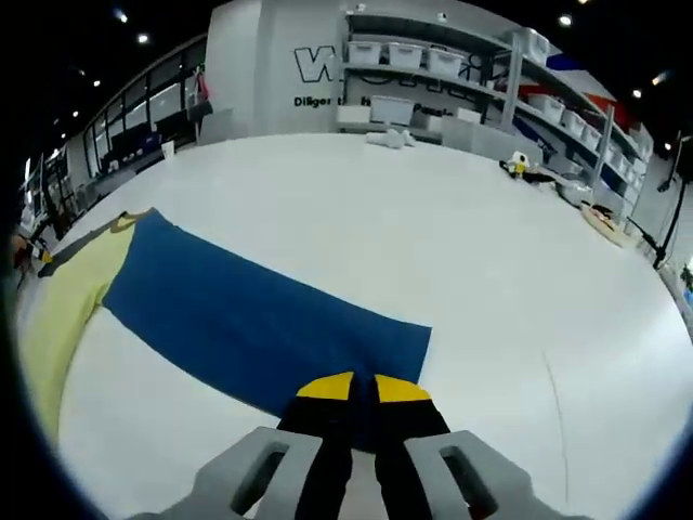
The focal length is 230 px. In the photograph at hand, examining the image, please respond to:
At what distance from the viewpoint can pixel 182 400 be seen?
97 millimetres

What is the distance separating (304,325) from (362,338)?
0.039m

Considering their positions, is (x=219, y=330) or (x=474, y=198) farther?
(x=474, y=198)

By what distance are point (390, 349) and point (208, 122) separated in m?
2.775

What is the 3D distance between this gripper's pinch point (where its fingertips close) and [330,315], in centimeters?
4.7

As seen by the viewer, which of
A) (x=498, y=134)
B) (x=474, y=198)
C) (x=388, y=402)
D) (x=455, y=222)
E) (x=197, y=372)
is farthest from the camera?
(x=498, y=134)

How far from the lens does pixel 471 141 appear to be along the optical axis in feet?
2.753

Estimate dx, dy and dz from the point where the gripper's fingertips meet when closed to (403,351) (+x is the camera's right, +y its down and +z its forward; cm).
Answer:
(1.6, -0.7, 0.5)

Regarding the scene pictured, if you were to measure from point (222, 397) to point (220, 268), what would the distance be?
0.390 ft

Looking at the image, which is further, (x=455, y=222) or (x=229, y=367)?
(x=455, y=222)

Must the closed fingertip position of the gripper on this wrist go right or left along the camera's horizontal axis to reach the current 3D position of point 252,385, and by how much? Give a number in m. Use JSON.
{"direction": "left", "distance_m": 0.074}

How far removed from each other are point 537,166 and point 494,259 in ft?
2.370

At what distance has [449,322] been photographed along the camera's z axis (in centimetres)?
16.3

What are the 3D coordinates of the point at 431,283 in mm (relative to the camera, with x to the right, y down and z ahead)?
(63, 10, 194)

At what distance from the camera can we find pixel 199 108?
5.195 ft

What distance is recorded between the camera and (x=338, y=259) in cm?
21.0

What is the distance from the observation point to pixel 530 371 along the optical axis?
127mm

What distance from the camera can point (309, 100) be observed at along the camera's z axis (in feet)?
6.421

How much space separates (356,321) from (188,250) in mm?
197

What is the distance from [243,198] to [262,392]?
292 millimetres

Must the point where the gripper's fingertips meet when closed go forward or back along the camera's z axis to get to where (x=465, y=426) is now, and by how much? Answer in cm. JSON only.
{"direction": "back", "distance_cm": 2.5}

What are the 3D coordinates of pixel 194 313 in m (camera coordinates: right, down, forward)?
(-0.130, 0.033, 0.145)

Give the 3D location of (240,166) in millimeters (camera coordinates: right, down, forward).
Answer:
(-278, -248, 448)

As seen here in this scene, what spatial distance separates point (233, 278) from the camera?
6.86 inches

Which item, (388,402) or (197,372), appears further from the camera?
(197,372)

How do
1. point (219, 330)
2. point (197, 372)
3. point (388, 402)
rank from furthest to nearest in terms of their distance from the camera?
point (219, 330) → point (197, 372) → point (388, 402)

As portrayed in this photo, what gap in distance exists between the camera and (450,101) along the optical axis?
6.037 feet
